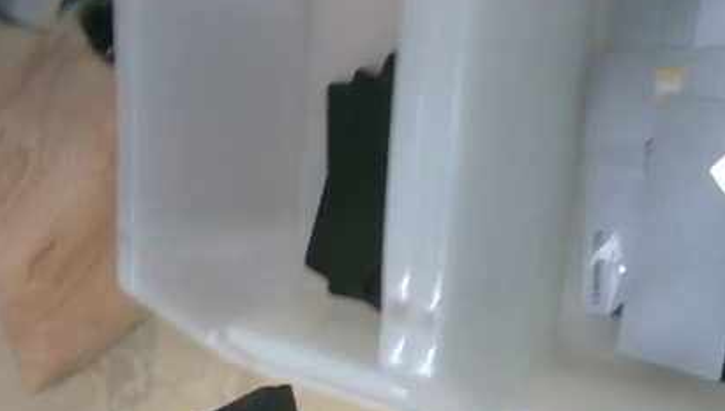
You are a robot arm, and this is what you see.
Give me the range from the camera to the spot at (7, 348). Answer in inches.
Looks like 20.0 inches.

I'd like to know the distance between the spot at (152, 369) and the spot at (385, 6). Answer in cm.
About 23.4 centimetres, straight-line.

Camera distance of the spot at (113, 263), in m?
Looks like 0.414 metres.

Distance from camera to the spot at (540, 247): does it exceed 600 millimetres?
no

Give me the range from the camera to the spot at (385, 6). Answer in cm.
29.3 centimetres, roughly.

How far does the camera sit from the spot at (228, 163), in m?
Roughly 0.296 metres from the viewpoint.

